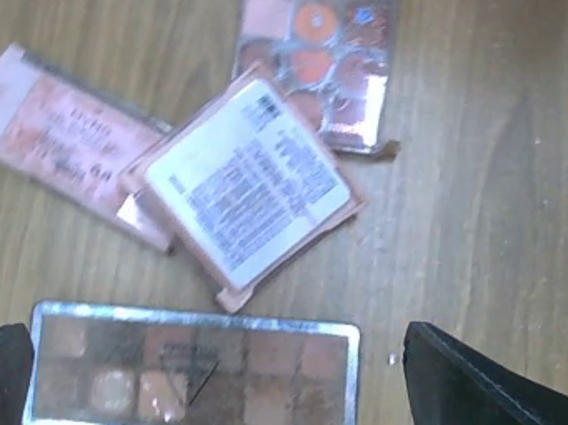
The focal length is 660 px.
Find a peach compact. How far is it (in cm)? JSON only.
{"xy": [57, 132], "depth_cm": 26.9}
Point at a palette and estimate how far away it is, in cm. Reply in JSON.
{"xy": [149, 375], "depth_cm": 25.5}
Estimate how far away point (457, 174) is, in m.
0.270
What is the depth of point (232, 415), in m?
0.250
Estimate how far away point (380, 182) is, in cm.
27.1
